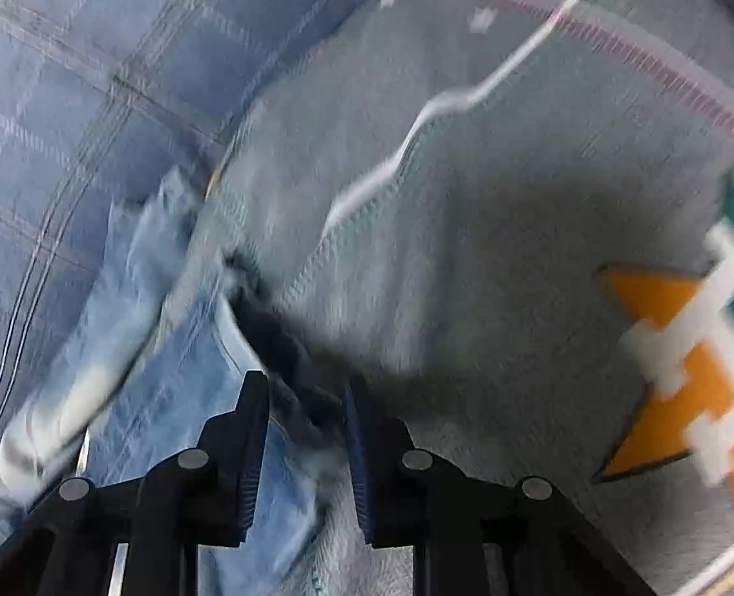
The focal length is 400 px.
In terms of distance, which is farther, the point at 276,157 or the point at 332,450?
the point at 276,157

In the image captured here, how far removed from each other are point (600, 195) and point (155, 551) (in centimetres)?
14.2

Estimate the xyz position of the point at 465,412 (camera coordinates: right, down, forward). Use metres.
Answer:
(0.029, 0.033, 0.112)

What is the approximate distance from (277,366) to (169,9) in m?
0.218

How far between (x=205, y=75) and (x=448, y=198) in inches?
7.06

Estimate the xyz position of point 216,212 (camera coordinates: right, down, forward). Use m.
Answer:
(-0.081, -0.046, 0.202)

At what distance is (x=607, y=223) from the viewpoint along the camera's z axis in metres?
0.105

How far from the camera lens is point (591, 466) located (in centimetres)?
9.0

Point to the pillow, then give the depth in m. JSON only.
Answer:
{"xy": [53, 73], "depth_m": 0.164}

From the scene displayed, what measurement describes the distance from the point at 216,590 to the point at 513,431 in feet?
0.430

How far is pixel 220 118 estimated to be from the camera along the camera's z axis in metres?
0.228

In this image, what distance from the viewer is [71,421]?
0.222 metres

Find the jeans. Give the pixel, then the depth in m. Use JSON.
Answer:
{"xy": [157, 363], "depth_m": 0.190}

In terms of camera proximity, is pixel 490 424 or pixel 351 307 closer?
pixel 490 424

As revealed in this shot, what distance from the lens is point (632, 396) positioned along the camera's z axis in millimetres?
90

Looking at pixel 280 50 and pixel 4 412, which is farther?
pixel 4 412

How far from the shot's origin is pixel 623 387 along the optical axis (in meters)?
0.092

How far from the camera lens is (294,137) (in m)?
0.189

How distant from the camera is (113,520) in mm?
60
